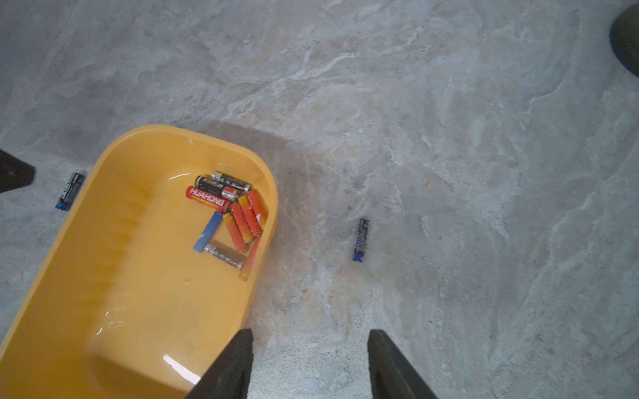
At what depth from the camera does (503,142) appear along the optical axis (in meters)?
0.256

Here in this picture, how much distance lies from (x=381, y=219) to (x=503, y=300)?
136 millimetres

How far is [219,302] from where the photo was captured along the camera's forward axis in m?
0.229

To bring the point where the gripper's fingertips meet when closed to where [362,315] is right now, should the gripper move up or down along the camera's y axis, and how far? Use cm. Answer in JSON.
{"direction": "down", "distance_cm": 4.7}

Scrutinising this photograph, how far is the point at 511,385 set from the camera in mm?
204

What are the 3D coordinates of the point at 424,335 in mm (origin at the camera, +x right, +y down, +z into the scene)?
(111, 112, 216)

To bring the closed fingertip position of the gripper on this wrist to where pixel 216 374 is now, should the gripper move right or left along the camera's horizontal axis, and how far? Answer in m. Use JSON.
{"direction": "left", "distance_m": 0.027}

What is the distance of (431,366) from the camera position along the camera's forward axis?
8.26 inches

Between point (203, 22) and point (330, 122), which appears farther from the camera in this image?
point (203, 22)

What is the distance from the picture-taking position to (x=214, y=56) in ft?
0.999

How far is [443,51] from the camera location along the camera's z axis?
0.288m

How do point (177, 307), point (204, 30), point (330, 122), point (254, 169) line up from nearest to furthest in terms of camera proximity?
point (254, 169)
point (177, 307)
point (330, 122)
point (204, 30)

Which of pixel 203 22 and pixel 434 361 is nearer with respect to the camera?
pixel 434 361

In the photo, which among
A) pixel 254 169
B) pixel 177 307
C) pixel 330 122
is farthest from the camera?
pixel 330 122

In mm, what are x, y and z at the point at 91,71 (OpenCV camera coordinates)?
(-306, -182, 314)

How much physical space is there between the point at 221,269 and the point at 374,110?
247 mm

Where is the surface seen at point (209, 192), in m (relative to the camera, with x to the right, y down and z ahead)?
(-0.111, -0.018, 0.247)

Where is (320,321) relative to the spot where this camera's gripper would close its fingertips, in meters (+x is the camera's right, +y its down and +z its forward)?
(0.010, 0.052, 0.128)

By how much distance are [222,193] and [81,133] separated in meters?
0.222

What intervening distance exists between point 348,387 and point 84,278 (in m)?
0.262

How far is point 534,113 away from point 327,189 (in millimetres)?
258

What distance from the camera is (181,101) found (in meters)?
0.293

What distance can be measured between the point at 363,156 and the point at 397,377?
0.224m

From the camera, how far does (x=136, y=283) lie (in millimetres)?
239

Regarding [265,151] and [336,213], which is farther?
[265,151]

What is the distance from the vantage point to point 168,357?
220mm

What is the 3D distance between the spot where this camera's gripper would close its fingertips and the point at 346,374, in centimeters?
15.3
